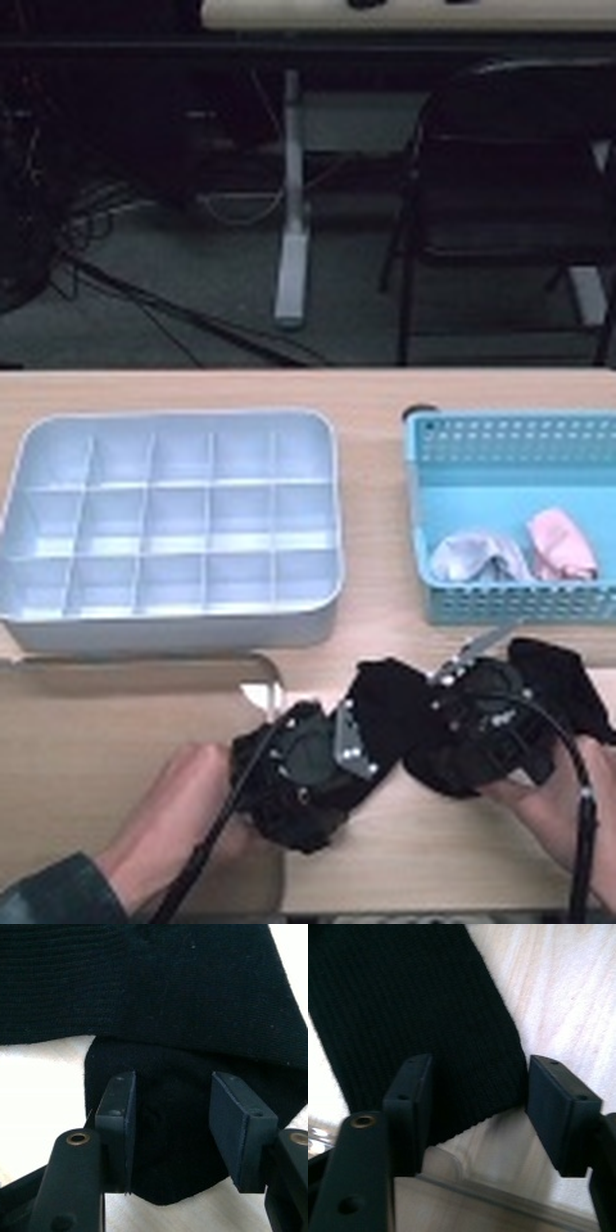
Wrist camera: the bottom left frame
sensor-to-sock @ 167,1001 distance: 9.7 cm
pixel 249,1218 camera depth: 10.9 cm
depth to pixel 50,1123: 11.6 cm
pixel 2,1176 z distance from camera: 11.6 cm
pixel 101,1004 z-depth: 9.7 cm
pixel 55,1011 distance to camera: 9.8 cm
